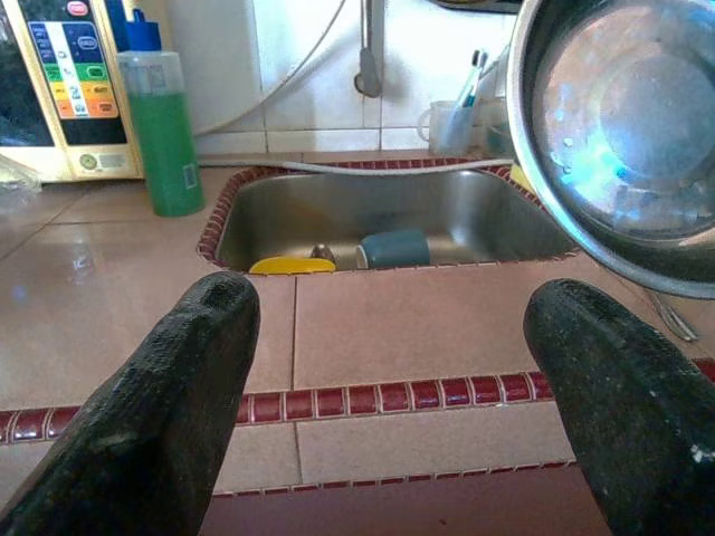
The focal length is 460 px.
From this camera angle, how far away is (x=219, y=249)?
46.1 centimetres

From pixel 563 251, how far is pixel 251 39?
1.715 feet

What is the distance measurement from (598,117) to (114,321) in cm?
34.1

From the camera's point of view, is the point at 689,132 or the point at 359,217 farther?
the point at 359,217

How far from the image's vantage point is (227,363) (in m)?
0.082

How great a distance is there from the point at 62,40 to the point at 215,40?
0.732 ft

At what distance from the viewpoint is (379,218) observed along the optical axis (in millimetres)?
729

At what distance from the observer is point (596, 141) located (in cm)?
18.2

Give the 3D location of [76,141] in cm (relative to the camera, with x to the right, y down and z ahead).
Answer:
(-33.7, -14.4, 52.9)

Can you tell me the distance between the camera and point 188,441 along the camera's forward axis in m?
0.066

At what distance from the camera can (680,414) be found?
0.061 meters

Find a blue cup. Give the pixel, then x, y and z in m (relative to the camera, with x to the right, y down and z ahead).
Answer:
(393, 247), at (0.045, -0.024, 0.648)

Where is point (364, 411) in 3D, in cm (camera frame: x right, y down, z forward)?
(0.1, 8.9, 27.1)

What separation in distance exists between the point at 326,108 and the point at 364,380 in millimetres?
544

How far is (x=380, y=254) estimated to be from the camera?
644 mm

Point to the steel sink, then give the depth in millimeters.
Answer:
(391,213), 728 millimeters

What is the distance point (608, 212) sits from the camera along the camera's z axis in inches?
7.15

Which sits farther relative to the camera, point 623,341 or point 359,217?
point 359,217

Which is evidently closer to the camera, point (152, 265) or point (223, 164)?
point (152, 265)
